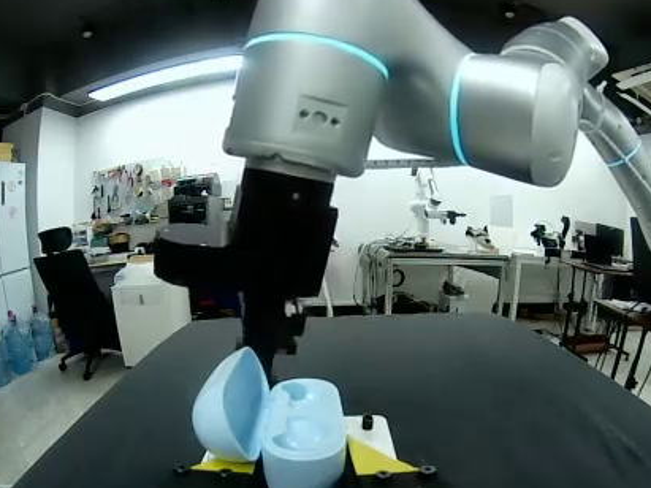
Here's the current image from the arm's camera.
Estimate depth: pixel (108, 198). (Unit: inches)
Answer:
~119.2 in
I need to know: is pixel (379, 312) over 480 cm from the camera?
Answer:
no
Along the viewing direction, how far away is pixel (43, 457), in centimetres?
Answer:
~18.3 cm
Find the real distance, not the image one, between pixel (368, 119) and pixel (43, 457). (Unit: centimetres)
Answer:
~39.8 cm
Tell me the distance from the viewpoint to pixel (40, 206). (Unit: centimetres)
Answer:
~247.6 cm
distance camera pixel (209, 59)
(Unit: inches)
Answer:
~97.3 in
